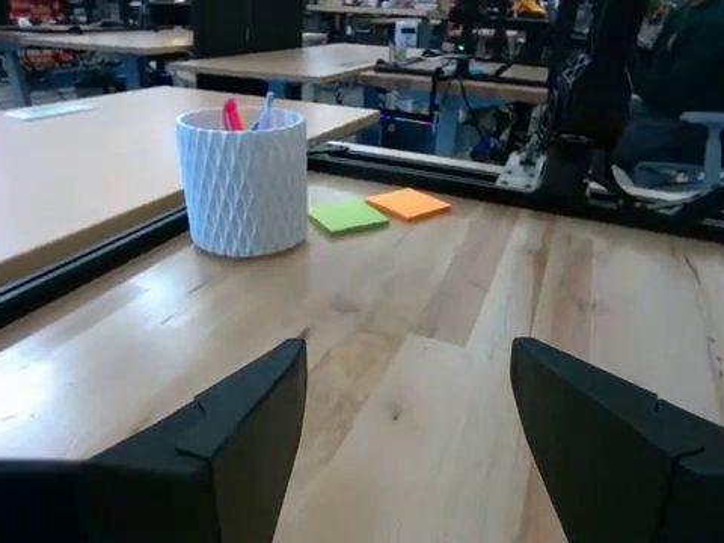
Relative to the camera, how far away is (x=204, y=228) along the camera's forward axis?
459mm

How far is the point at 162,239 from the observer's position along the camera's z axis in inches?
19.51

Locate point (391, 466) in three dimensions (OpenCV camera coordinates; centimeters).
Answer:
(1.6, 10.7, 26.6)

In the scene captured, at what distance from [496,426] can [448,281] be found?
0.18 metres

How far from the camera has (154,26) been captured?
3549 millimetres

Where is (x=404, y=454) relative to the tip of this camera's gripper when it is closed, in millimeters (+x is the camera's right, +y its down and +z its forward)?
(12, 83, 164)

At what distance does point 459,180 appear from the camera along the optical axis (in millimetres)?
655

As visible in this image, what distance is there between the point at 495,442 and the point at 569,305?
7.29 inches

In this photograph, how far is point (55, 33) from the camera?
283.6 centimetres

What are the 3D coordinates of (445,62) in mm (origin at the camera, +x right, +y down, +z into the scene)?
(393, -979, 2287)

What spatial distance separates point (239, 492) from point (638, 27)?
59.4cm

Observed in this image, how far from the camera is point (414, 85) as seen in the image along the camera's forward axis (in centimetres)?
210.9

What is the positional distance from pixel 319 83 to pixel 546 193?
65.83 inches

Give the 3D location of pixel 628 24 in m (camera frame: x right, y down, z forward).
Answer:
(0.273, -0.253, 0.494)

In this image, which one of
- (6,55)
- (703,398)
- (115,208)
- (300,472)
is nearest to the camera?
(300,472)

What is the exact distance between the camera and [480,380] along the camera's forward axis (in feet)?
1.08

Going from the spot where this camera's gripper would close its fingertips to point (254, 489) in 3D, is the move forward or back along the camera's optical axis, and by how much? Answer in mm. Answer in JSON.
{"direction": "back", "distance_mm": 38}

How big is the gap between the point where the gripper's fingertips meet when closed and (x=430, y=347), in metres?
0.26

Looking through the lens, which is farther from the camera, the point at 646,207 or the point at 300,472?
the point at 646,207

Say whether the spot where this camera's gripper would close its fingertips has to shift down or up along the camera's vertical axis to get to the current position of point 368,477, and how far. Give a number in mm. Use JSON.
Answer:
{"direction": "down", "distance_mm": 89}

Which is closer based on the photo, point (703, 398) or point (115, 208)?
point (703, 398)

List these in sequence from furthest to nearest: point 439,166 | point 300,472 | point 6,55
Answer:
point 6,55 → point 439,166 → point 300,472

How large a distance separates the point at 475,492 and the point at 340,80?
2.12 m

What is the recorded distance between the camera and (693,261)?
50.5 centimetres

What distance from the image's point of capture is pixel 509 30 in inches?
103.50

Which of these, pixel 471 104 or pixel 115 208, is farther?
pixel 471 104

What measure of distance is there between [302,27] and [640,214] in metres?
2.94
